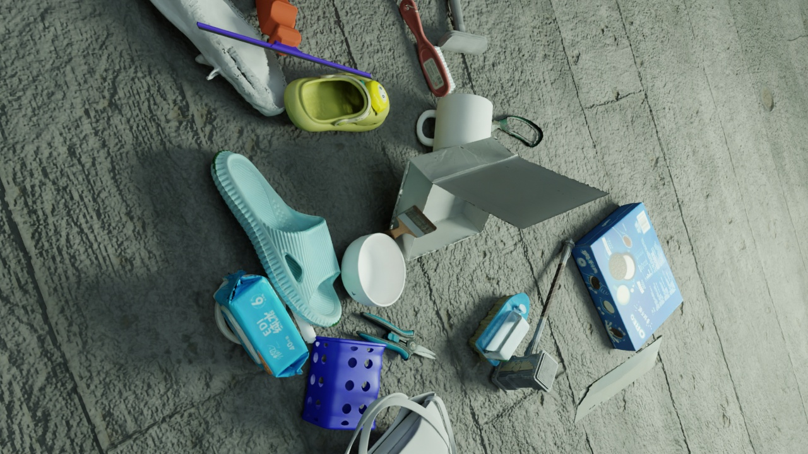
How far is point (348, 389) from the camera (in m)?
0.745
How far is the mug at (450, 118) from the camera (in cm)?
94.7
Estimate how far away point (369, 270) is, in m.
0.810
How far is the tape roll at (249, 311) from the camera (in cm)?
76.5
